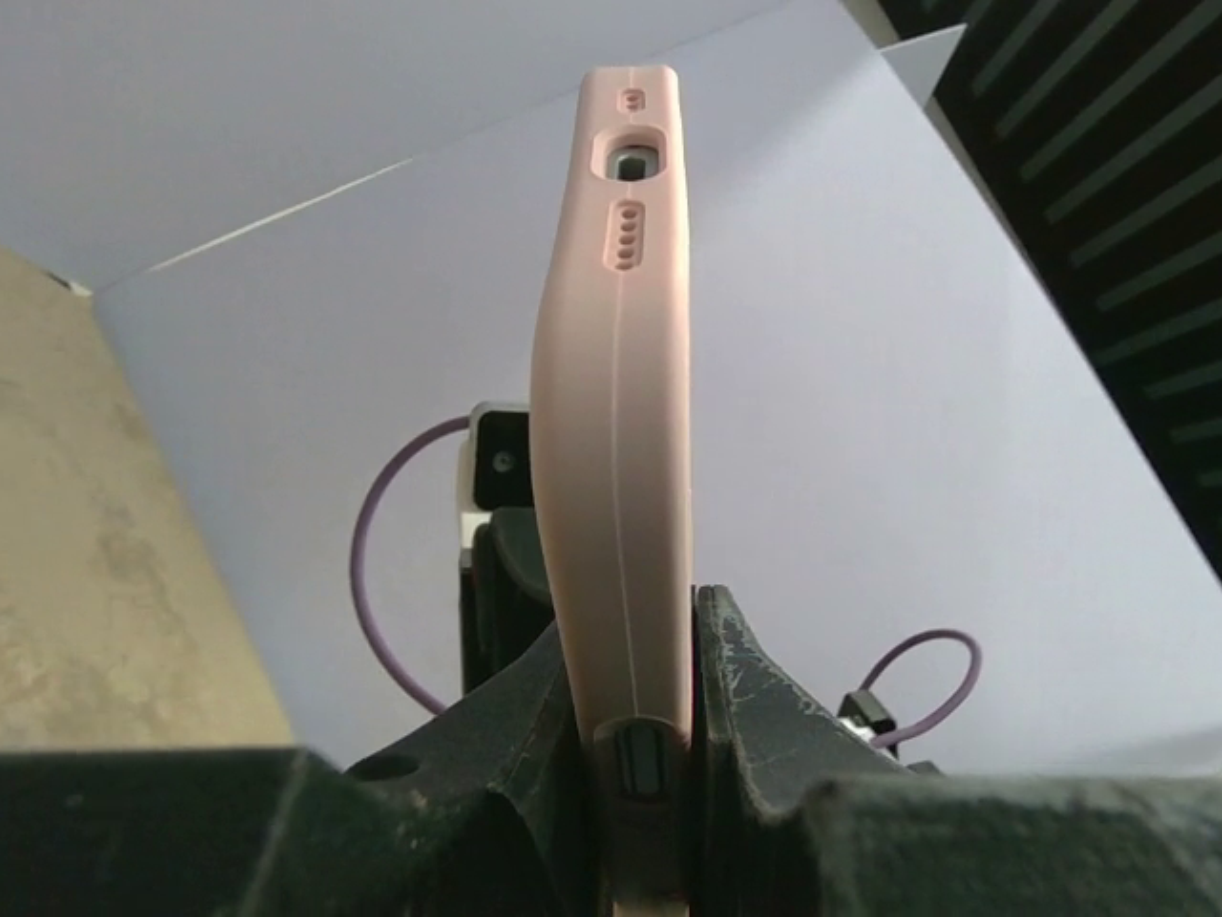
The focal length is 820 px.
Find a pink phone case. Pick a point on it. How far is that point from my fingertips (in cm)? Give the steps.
Where the fingertips would meet: pixel (656, 606), depth ≈ 14.8 cm
Pink phone case: pixel (613, 423), depth ≈ 6.5 cm
Ahead = object depth - fingertip depth = 6.5 - 14.8 = -8.3 cm
Right of the fingertips ≈ 0.1 cm
Down from the fingertips ≈ -2.8 cm
Straight-line distance = √(ahead² + right² + down²) = √((-8.3)² + 0.1² + (-2.8)²) = 8.8 cm
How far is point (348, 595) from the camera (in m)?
0.799
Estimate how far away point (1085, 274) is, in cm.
262.2
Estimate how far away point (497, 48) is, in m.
0.794
